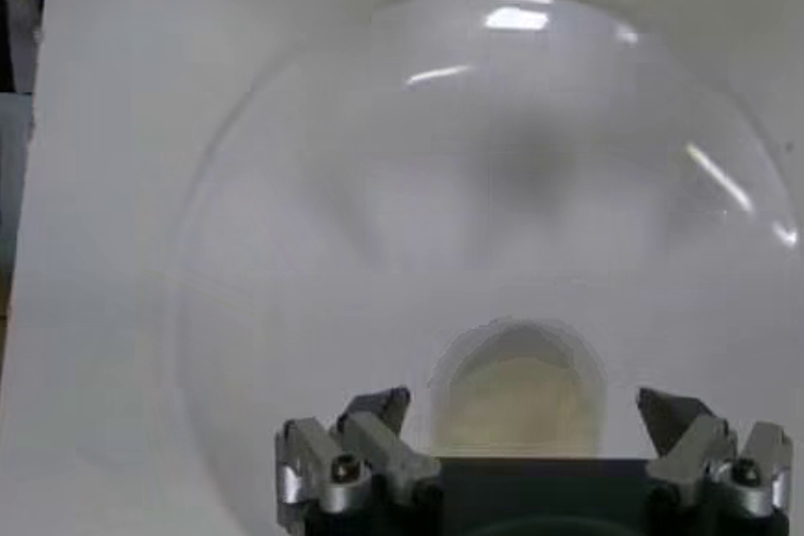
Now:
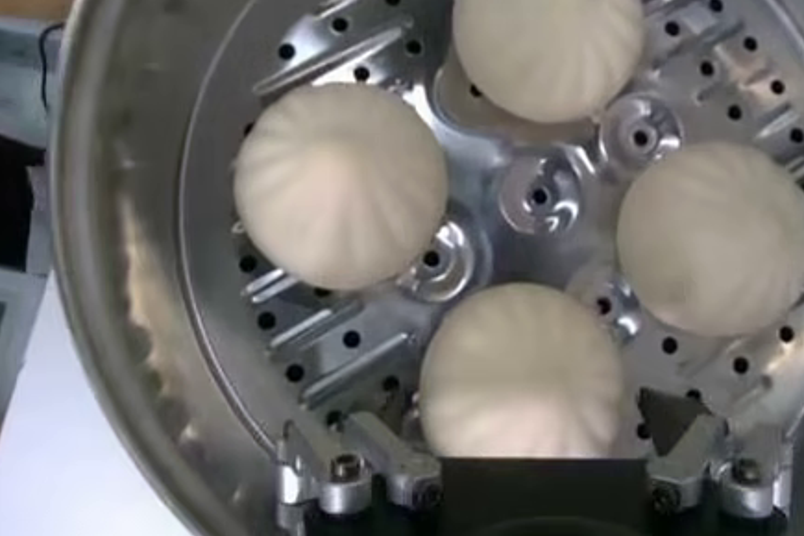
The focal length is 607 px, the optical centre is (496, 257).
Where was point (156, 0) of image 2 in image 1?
out of view
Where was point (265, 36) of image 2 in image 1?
out of view
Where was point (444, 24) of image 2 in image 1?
out of view
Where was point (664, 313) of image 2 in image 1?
out of view
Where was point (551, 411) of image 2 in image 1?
out of view
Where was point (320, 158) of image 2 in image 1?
out of view
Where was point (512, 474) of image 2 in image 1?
on the gripper
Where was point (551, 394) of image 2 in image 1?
out of view
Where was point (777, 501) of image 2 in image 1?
on the gripper
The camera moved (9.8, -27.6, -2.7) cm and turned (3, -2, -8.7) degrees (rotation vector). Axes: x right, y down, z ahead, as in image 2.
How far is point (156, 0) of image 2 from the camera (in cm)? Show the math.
In image 1: out of view, so can't triangulate
Estimated depth ≈ 19.4 cm
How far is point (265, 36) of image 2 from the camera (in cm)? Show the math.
In image 1: out of view, so can't triangulate
Estimated depth ≈ 24.7 cm
